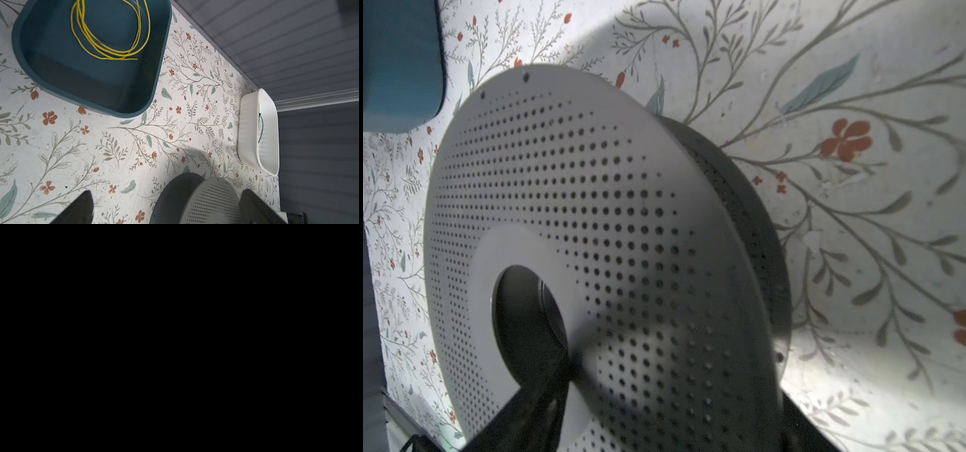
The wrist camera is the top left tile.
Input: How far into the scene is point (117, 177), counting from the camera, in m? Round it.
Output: about 0.25 metres
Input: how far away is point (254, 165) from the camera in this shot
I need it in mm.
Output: about 488 millimetres
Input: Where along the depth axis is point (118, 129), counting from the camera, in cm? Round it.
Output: about 26 centimetres
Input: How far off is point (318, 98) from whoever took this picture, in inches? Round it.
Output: about 30 inches
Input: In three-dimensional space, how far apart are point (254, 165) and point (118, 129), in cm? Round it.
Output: about 40 centimetres
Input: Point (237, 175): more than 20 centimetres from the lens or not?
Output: yes
